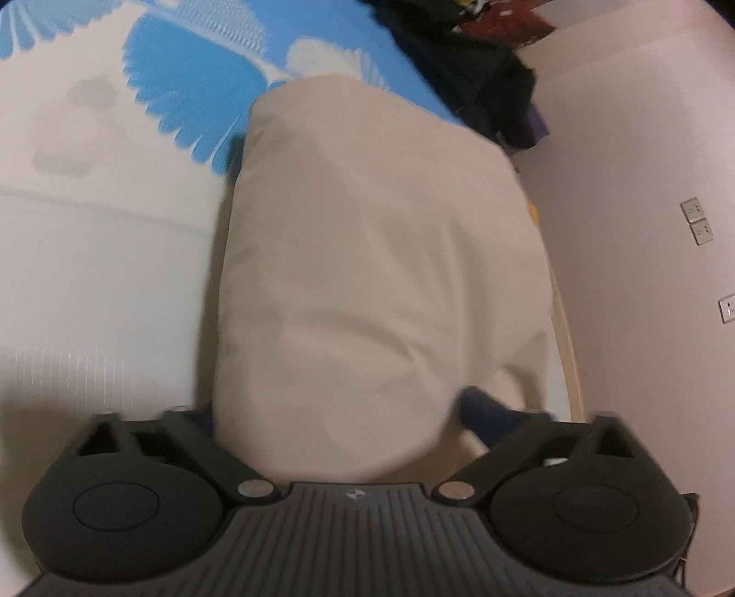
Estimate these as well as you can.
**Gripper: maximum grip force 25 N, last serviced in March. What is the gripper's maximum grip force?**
The gripper's maximum grip force is 25 N.

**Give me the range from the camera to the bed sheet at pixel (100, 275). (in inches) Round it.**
5 inches

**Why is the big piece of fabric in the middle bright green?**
It isn't green; it's beige.

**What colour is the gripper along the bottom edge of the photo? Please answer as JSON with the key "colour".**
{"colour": "black"}

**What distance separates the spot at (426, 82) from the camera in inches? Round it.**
27 inches

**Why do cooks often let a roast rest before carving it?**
Resting helps the meat hold on to its juices when it is cut.

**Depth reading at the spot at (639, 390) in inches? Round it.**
32 inches

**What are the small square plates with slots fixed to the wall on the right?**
They are electrical wall sockets.

